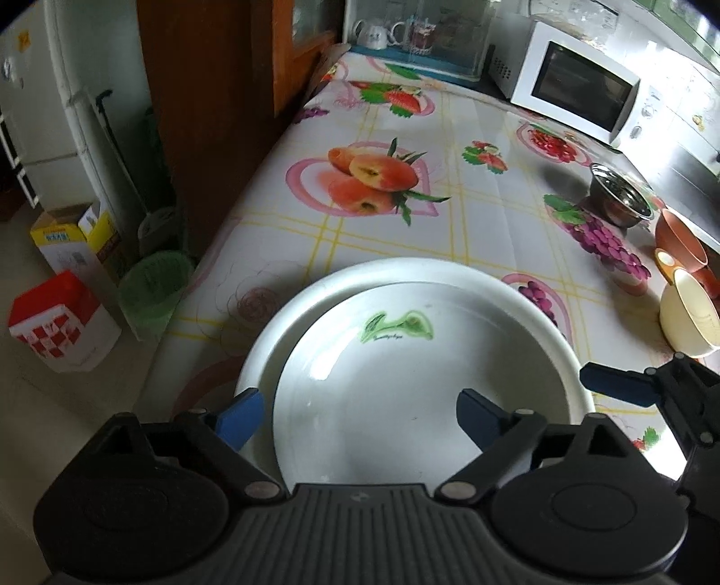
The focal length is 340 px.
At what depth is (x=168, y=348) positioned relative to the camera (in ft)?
0.703

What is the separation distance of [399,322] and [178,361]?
15.7cm

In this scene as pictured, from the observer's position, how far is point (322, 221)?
0.299 m

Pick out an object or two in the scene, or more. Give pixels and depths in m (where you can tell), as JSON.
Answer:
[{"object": "cream bowl", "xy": [691, 315]}, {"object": "white microwave", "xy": [580, 85], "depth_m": 0.531}, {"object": "orange bowl", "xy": [679, 240]}, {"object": "larger white plate", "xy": [288, 324], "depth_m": 0.198}, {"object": "steel bowl", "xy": [620, 200]}, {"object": "cup rack", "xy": [414, 35], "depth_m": 0.634}]

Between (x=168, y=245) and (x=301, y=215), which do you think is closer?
(x=301, y=215)

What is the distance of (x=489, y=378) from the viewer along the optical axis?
0.218 m

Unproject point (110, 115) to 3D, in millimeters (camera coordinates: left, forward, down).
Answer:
(768, 680, -605)

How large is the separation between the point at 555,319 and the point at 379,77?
0.641 meters

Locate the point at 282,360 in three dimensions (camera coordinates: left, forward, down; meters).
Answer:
(0.045, 0.189, 0.028)

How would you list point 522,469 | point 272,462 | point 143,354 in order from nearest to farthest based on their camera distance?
point 522,469 < point 272,462 < point 143,354

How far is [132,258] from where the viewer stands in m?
1.032

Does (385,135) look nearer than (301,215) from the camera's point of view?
No

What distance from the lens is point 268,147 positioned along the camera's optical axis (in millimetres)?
532

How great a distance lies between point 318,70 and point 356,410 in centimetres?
66.0

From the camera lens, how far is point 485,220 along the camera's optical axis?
1.093 feet

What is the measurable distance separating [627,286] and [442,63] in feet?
2.336

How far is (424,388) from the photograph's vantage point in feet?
0.693

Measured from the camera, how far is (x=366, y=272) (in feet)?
0.733
